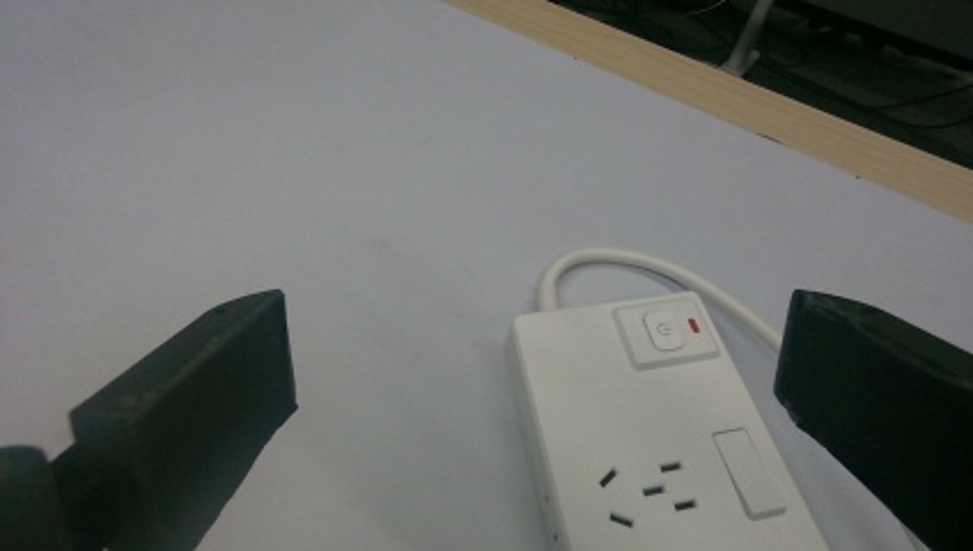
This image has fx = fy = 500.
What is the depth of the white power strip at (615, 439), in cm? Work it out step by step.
Actual size ≈ 8.7 cm
Edges: (534, 451), (761, 420)
Apparent size = √((761 − 534)² + (451 − 420)²) = 229 px
Distance from the camera = focal length × actual size / apparent size = 500 × 8.7 / 229 = 19.0 cm
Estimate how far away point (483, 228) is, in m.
0.267
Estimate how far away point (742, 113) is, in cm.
37.1
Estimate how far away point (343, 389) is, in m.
0.210
